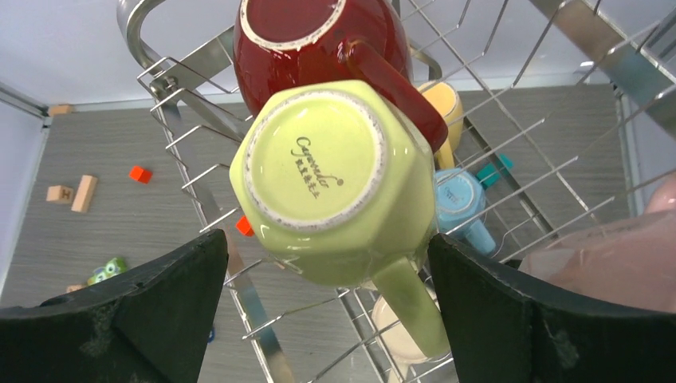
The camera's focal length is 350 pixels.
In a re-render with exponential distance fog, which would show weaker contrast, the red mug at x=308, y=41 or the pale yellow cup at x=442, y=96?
the pale yellow cup
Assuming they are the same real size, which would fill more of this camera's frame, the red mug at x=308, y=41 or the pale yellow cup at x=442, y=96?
the red mug
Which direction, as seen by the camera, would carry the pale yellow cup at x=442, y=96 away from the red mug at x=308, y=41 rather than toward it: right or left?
right
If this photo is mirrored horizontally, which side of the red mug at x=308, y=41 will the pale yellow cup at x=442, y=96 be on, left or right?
left
